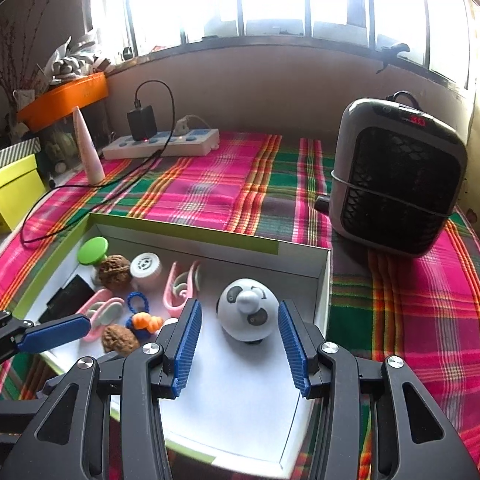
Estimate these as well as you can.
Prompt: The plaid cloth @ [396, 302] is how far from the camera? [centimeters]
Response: 15

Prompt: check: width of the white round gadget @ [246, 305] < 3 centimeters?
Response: no

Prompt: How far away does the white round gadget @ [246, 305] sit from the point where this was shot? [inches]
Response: 6

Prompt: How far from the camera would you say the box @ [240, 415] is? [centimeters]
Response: 11

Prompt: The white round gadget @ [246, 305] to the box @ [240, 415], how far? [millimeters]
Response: 72

